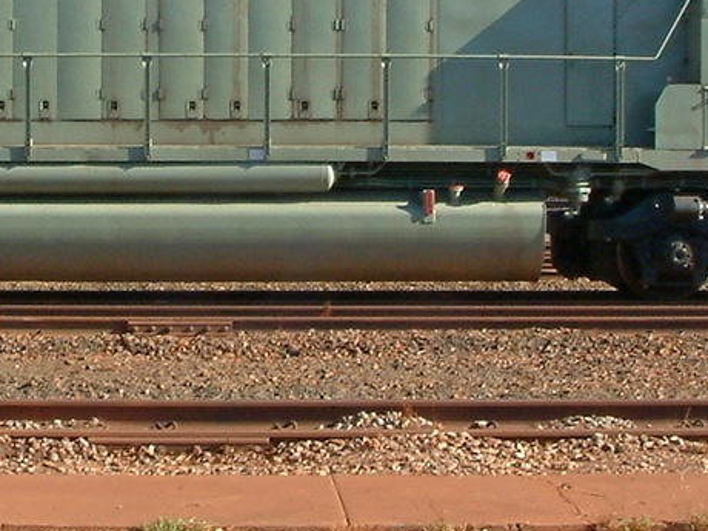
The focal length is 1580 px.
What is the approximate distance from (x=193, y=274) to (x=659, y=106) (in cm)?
433

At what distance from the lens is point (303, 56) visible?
558 inches

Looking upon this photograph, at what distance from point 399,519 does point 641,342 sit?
5.64 m

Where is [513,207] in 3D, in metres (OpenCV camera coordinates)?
(1.37, -0.52, 13.84)

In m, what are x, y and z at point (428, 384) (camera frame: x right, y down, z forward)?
(0.48, 0.76, 10.46)

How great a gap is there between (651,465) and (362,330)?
4.50m

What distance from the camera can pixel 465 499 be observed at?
7.38 meters

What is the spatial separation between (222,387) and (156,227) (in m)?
3.44

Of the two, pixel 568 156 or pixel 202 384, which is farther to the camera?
pixel 568 156

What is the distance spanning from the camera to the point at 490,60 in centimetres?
1434

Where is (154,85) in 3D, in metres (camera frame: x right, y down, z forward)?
(-1.81, -1.63, 14.17)

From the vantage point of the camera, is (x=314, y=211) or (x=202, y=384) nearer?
(x=202, y=384)

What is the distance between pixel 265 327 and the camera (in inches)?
500

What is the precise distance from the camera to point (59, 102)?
14114mm

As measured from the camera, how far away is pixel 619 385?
10.5m

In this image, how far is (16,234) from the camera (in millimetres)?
13320

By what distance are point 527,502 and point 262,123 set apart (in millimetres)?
7473

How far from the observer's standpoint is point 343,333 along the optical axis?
12428 mm

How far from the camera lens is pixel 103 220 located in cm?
1343

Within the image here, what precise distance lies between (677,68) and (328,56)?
125 inches
